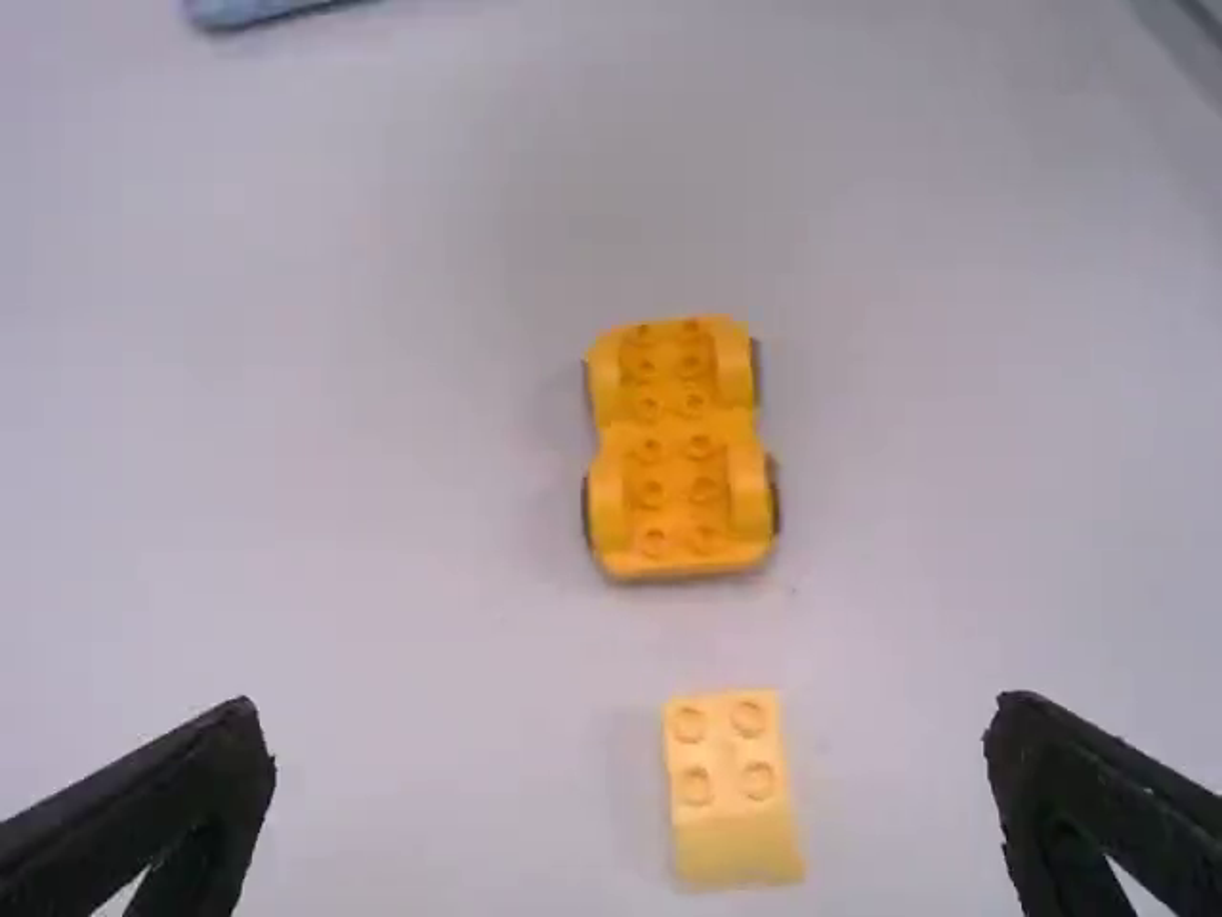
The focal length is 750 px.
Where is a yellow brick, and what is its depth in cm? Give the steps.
Pixel: (732, 810)
Opposite edges: (670, 796), (788, 785)
Apparent size = √((788 - 670)² + (796 - 785)²) = 119 px
True size ≈ 3.1 cm
Depth = focal length · true size / apparent size = 750 · 3.1 / 119 = 19.5 cm
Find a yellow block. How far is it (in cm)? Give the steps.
Pixel: (680, 488)
Opposite edges: (596, 457), (756, 439)
Apparent size = √((756 - 596)² + (457 - 439)²) = 161 px
True size ≈ 5.1 cm
Depth = focal length · true size / apparent size = 750 · 5.1 / 161 = 23.8 cm
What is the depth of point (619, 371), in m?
0.256
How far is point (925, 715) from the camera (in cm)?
21.4
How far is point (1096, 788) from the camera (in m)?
0.074
